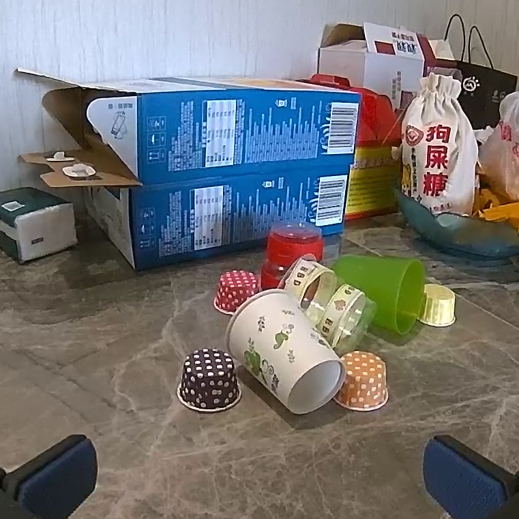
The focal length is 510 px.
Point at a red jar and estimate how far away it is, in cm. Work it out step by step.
Pixel: (291, 241)
Edges: (267, 256), (322, 256)
Size in pixels = 322 - 267 = 55 px
Actual size ≈ 5.5 cm
Distance from the camera = focal length × actual size / size in pixels = 510 × 5.5 / 55 = 51.0 cm
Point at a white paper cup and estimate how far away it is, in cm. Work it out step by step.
Pixel: (272, 336)
Edges: (245, 303), (322, 405)
Size in pixels = √((322 - 245)² + (405 - 303)²) = 128 px
Actual size ≈ 9.7 cm
Distance from the camera = focal length × actual size / size in pixels = 510 × 9.7 / 128 = 38.6 cm
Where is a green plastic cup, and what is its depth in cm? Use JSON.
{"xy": [393, 284], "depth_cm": 44.5}
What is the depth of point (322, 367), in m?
0.356
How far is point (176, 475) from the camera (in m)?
0.319
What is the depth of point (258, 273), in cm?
58.7
